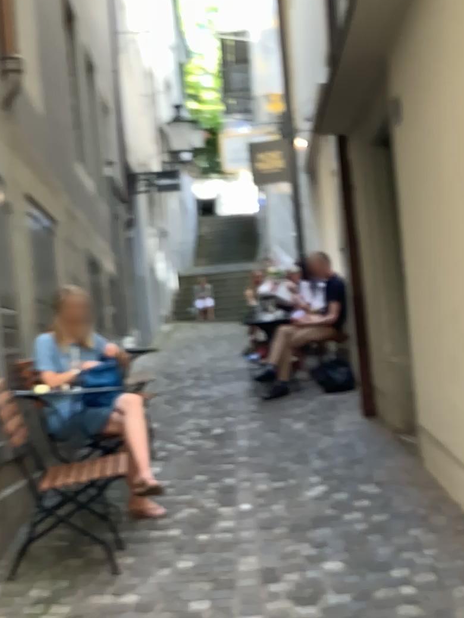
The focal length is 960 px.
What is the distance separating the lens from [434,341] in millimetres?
4824

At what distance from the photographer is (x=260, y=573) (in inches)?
157

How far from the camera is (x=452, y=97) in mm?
4068

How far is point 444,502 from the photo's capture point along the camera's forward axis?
4741 mm

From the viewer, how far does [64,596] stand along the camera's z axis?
384 cm

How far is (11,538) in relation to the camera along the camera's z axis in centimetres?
452

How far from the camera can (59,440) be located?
4.88m
